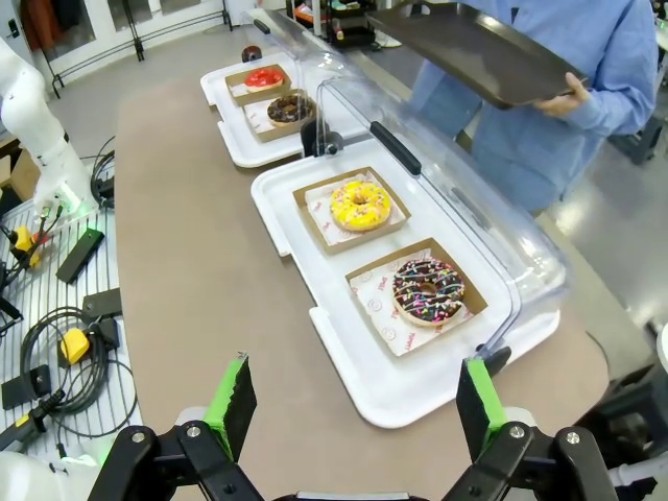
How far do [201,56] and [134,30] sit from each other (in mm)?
957

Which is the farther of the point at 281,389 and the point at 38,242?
the point at 38,242

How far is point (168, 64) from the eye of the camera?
2.781 meters

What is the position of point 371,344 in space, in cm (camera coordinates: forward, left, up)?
(45.7, -4.5, -10.5)

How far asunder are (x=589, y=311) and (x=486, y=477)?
1800 millimetres

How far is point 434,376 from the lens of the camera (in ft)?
1.378

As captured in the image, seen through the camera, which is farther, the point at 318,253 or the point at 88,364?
the point at 88,364

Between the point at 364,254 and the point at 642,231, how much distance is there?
213.8cm

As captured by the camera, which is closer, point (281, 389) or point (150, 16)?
point (281, 389)

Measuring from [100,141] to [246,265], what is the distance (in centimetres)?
233.4

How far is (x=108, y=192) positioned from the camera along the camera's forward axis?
2.772ft

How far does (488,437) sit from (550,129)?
2.117 feet

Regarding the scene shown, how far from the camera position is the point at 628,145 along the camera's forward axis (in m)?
2.122

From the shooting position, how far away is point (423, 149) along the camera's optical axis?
1.266 feet

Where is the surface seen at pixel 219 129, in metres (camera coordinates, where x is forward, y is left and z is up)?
(0.708, 0.232, 0.262)

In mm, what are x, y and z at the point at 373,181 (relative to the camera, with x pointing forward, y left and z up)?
(596, -62, 127)

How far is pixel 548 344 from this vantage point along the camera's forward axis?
0.451 meters

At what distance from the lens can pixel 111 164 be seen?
90.8cm

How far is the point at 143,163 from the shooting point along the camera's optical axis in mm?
708

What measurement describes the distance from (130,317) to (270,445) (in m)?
0.281

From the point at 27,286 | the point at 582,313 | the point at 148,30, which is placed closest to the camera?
the point at 27,286

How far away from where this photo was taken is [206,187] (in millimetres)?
647

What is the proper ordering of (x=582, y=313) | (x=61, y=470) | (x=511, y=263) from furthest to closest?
(x=582, y=313) → (x=61, y=470) → (x=511, y=263)
